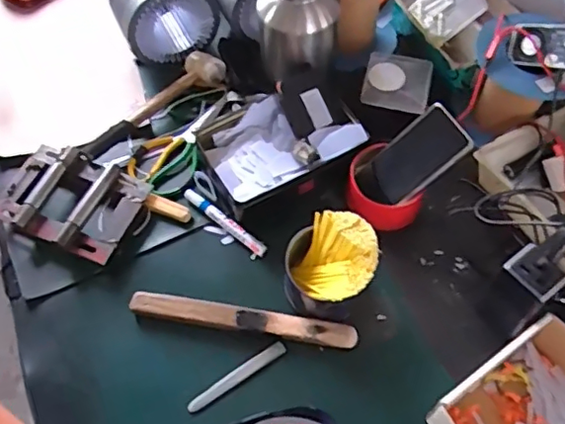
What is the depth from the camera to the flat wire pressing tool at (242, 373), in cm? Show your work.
Opposite edges: (187, 412), (284, 345)
True size across the view ≈ 14.0 cm
Apparent size = √((284 − 187)² + (412 − 345)²) = 118 px
Focal length ≈ 570 px
Distance = focal length × true size ÷ apparent size = 570 × 14.0 ÷ 118 = 67.6 cm
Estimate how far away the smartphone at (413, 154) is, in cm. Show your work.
Opposite edges: (371, 198), (459, 123)
True size across the view ≈ 15.3 cm
Apparent size = √((459 − 371)² + (198 − 123)²) = 116 px
Distance = focal length × true size ÷ apparent size = 570 × 15.3 ÷ 116 = 75.2 cm
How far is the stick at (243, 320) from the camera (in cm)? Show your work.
Opposite edges: (130, 301), (358, 340)
True size across the view ≈ 28.5 cm
Apparent size = √((358 − 130)² + (340 − 301)²) = 231 px
Distance = focal length × true size ÷ apparent size = 570 × 28.5 ÷ 231 = 70.3 cm
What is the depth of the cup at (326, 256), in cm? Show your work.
Opposite edges: (332, 210), (332, 315)
True size across the view ≈ 12.7 cm
Apparent size = 315 − 210 = 105 px
Distance = focal length × true size ÷ apparent size = 570 × 12.7 ÷ 105 = 68.9 cm
